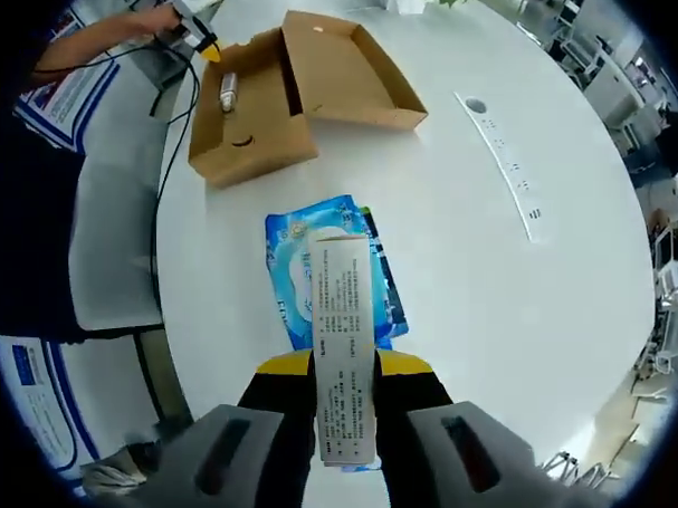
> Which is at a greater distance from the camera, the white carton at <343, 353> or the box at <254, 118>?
the box
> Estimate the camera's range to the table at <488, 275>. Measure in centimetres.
roughly 25.5cm
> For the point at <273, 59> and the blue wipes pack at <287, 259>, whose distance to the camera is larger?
the point at <273, 59>
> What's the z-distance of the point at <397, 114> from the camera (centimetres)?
roughly 24.3cm
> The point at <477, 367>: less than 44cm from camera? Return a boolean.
true
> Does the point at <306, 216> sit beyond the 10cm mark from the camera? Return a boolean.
true
